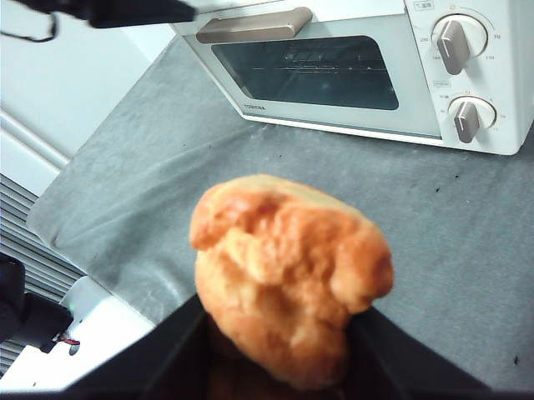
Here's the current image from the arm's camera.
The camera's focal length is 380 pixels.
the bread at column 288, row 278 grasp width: 4 cm
